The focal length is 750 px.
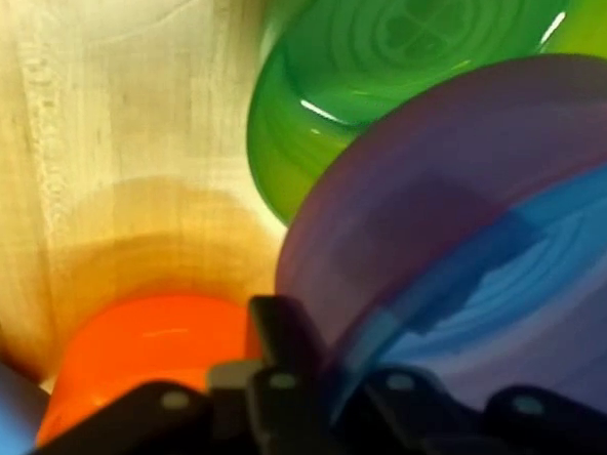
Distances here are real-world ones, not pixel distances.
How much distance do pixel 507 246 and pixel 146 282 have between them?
0.214 meters

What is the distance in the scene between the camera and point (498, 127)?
0.431 feet

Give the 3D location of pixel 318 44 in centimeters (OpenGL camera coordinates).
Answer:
(0.4, 5.7, -24.2)

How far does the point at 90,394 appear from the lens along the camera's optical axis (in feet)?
0.907

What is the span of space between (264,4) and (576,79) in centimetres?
11.2

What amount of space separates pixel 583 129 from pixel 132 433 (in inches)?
3.22

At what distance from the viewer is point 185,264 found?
304 millimetres

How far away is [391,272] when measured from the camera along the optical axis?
0.401ft

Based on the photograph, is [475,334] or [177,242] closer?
[475,334]

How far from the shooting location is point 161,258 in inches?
11.76

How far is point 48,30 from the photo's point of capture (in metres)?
0.218

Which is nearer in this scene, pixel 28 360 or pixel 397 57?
pixel 397 57

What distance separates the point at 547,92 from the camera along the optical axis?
13.7 centimetres

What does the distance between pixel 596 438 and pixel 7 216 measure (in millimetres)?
215

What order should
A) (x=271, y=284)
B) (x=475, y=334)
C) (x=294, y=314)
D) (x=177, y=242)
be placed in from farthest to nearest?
(x=271, y=284) > (x=177, y=242) > (x=475, y=334) > (x=294, y=314)

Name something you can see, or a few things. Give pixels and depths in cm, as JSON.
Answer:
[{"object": "blue bowl", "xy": [595, 235], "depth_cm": 20.1}, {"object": "green bowl", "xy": [432, 11], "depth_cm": 24.1}]

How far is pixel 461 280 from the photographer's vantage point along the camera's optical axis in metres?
0.117

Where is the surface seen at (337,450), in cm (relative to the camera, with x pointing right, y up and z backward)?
(0.4, -3.0, -10.2)
